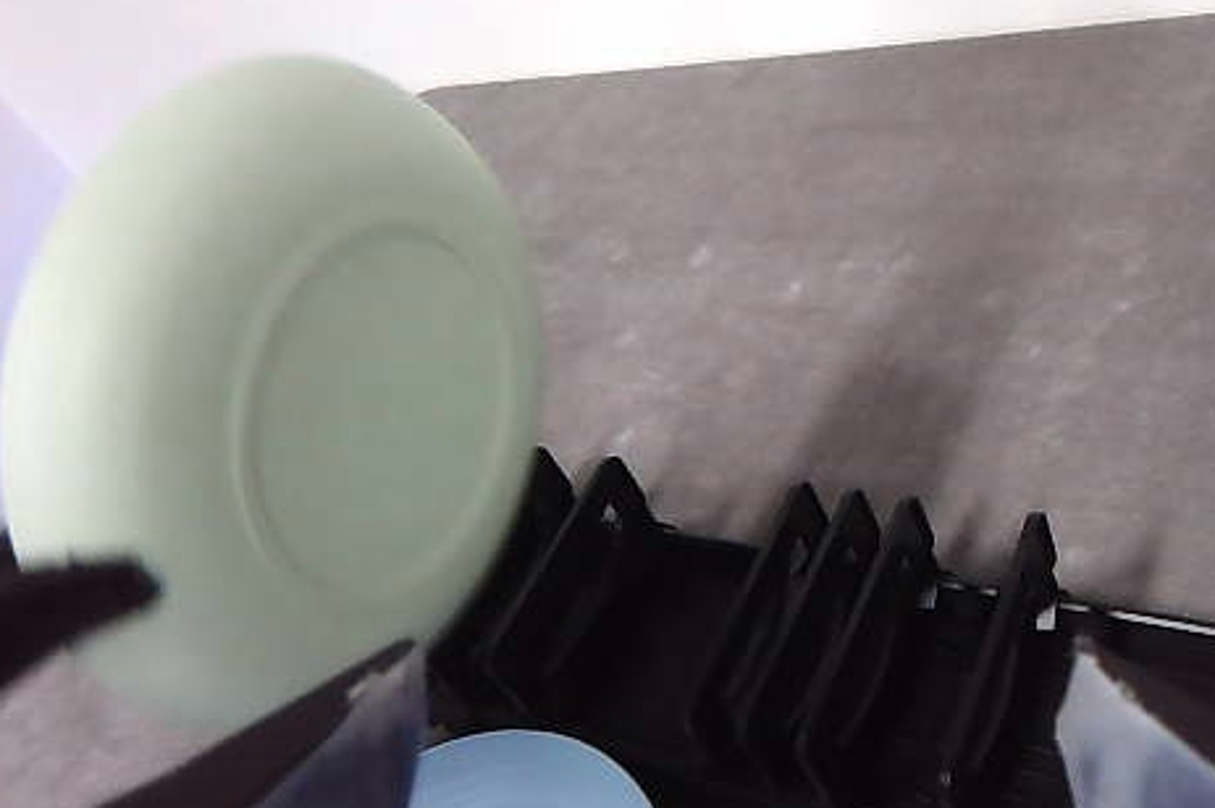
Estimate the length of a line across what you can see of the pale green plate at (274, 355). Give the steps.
True span ≈ 17.9 cm
Edges: (6, 501), (527, 260)
Span in the image = √((527 - 6)² + (501 - 260)²) = 574 px
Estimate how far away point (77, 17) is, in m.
1.16
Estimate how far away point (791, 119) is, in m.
0.77
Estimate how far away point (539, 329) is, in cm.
43.8
